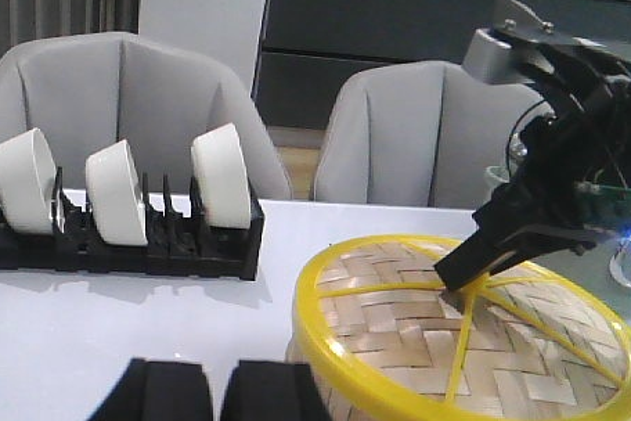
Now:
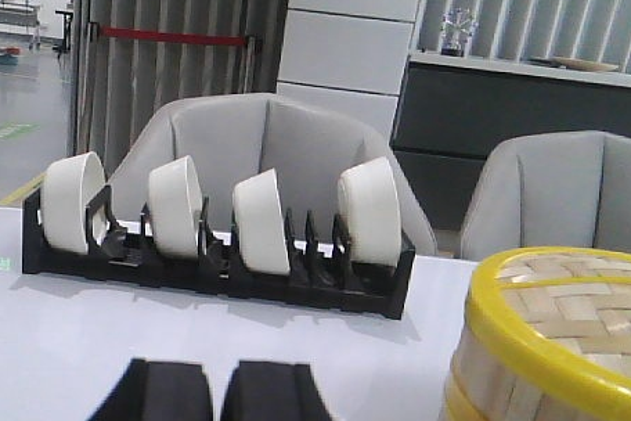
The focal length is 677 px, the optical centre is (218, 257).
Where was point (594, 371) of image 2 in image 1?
[389, 388]
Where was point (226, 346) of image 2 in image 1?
[90, 329]
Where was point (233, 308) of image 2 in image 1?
[93, 285]
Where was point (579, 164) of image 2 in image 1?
[421, 95]
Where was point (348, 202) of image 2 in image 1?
[200, 172]
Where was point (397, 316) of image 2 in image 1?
[252, 277]
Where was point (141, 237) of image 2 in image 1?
out of view
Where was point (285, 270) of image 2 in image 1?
[143, 242]
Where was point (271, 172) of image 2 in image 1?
[123, 144]
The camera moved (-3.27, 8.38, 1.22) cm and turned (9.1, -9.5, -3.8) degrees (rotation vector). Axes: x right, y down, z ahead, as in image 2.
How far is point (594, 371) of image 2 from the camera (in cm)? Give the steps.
Match in image 1: (389, 388)
Lens distortion: small
Corrected for the turn = (389, 388) rotated by (-9.1, 9.5, 3.8) degrees = (513, 532)
Shift in y = 532 − 371 = 161 px
Pixels from centre = 532 − 257 = 275 px
Depth = (focal length × move down − pixels from centre × move ahead) / shift = (677 × 8.38 − 275 × 1.22) / 161 = (5673.26 − 335.5) / 161 = 5337.76 / 161 = 33.2 cm
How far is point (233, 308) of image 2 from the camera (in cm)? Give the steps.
Match in image 1: (93, 285)
Lens distortion: small
Corrected for the turn = (93, 285) rotated by (-9.1, 9.5, 3.8) degrees = (200, 388)
Shift in y = 388 − 308 = 80 px
Pixels from centre = 388 − 257 = 131 px
Depth = (focal length × move down − pixels from centre × move ahead) / shift = (677 × 8.38 − 131 × 1.22) / 80 = (5673.26 − 159.82) / 80 = 5513.44 / 80 = 68.9 cm
